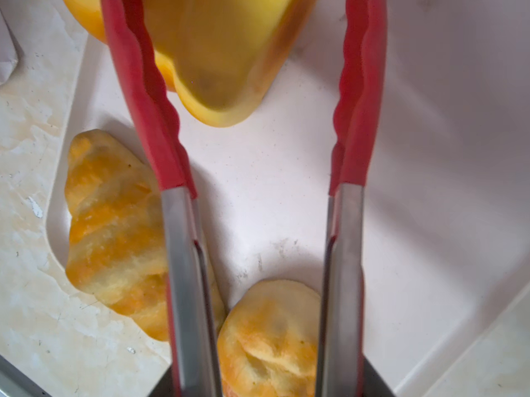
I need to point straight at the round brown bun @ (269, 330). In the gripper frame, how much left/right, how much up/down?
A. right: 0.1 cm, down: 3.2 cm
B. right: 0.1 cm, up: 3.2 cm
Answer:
A
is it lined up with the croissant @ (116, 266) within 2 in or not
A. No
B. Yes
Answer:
A
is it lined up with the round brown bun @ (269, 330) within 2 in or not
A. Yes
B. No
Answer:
A
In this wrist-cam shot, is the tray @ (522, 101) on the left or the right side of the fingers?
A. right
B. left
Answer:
A
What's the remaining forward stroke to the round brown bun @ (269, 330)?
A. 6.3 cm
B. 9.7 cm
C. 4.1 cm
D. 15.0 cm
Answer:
C
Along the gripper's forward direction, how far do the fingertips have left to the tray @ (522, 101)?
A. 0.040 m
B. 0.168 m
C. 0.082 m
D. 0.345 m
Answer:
C
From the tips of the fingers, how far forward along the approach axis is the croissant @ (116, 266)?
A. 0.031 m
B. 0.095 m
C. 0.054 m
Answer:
C
